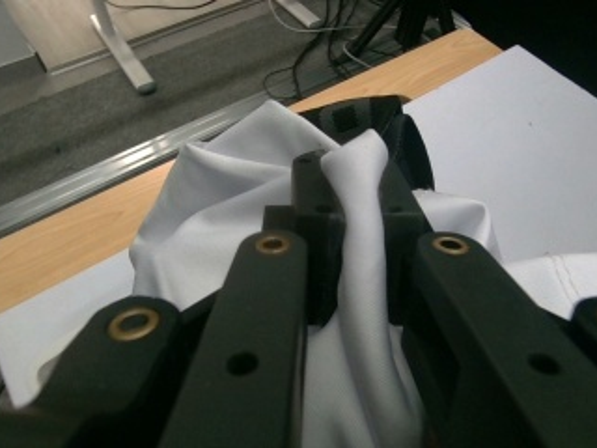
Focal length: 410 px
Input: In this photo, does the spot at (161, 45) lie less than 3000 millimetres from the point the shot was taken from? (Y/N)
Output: Y
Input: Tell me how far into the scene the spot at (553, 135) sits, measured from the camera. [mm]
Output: 542 millimetres
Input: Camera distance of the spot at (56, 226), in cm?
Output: 45.3 centimetres
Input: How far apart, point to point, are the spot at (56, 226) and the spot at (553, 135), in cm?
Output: 63.5 centimetres
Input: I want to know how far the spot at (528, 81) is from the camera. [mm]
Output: 601 millimetres
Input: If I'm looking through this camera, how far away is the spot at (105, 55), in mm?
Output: 1615 millimetres
